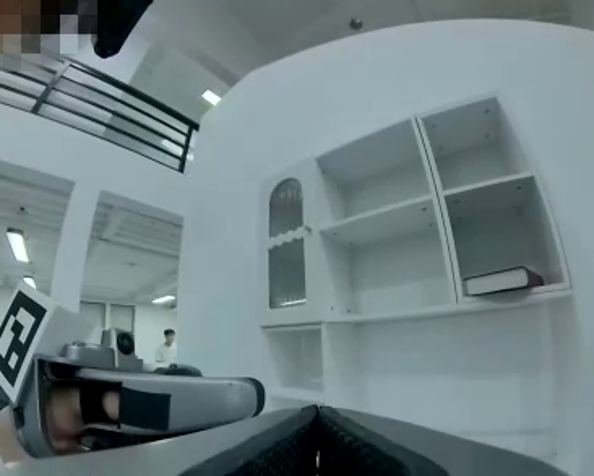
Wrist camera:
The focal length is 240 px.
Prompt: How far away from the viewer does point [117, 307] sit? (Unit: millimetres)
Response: About 5005 mm from the camera.

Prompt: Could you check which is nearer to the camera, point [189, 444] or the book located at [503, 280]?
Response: Point [189, 444] is closest.

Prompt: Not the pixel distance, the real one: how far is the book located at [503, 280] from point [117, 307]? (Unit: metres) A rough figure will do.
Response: Roughly 6.71 m in a straight line.

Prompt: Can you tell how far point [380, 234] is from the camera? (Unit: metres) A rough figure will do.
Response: Somewhere near 0.93 m.

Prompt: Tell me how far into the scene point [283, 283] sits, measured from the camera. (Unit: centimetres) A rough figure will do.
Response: Roughly 94 cm from the viewpoint.

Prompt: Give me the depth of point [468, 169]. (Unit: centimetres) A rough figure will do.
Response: About 85 cm from the camera.

